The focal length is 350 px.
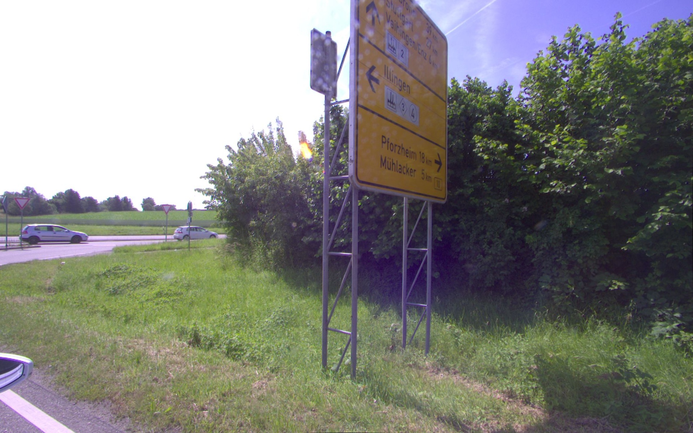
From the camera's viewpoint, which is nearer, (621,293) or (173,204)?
(621,293)

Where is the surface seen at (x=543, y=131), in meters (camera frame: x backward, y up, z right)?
(-7.16, 1.77, 3.97)

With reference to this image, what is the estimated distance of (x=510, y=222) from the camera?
7.60 m

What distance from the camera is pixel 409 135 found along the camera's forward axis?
4617 millimetres

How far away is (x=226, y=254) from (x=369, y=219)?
256 inches

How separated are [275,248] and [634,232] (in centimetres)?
904

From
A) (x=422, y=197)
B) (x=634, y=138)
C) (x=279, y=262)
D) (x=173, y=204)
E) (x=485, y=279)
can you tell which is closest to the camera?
(x=422, y=197)

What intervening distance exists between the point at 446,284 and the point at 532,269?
5.68ft

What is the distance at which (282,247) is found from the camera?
38.0ft

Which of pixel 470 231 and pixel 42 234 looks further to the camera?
pixel 42 234

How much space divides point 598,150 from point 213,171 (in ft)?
46.2

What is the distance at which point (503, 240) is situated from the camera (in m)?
7.06

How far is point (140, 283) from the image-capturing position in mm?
9916

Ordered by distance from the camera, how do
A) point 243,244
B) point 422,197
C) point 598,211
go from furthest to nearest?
point 243,244 → point 598,211 → point 422,197

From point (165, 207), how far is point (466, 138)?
80.3ft

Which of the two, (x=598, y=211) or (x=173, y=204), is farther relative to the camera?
(x=173, y=204)

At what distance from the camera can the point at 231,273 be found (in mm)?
11339

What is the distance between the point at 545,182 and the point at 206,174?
46.8 feet

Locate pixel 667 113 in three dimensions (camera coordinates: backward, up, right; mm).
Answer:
(-5448, 1628, 4933)

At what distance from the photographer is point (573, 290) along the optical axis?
584 centimetres

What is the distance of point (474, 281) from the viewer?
708 centimetres

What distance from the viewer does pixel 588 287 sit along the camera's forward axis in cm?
626

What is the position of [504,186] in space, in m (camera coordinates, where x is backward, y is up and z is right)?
(-7.38, 0.74, 3.28)
